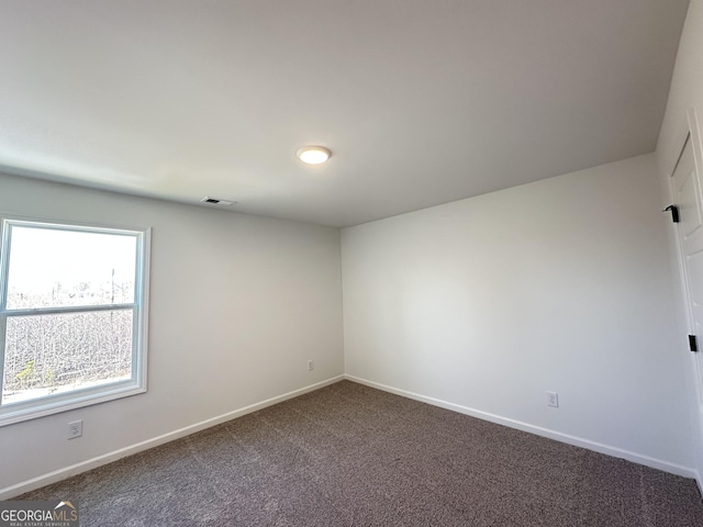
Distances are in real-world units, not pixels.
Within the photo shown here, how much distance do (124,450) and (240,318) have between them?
61.8 inches

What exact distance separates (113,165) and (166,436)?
2617 millimetres

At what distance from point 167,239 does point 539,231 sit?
151 inches

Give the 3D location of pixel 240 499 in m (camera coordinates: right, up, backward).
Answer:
(-0.81, -1.71, -2.12)

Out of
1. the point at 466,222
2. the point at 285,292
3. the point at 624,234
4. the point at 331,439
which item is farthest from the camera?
the point at 285,292

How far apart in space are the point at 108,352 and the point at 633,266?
4727 mm

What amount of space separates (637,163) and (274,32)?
9.56 feet

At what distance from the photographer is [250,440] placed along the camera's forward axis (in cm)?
293

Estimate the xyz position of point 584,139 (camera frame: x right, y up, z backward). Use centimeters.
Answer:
(168, 89, -210)

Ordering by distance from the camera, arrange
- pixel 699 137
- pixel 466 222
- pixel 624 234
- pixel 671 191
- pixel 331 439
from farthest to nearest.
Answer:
1. pixel 466 222
2. pixel 331 439
3. pixel 624 234
4. pixel 671 191
5. pixel 699 137

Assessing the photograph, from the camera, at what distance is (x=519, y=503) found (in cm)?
197

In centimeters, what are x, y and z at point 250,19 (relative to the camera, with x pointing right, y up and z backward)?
(-38, 92, -110)

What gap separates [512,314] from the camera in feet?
9.99

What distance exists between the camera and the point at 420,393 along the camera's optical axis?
3.80 metres

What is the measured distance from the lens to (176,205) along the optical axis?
10.6 feet

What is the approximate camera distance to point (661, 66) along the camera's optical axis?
139 centimetres

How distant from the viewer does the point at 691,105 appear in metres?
1.25

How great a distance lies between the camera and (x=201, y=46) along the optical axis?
47.3 inches

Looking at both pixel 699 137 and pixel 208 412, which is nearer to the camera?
pixel 699 137

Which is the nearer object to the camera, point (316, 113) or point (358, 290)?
point (316, 113)

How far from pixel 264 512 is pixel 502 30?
2999mm

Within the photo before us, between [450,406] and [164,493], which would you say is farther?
[450,406]

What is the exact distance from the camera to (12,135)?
1805 millimetres
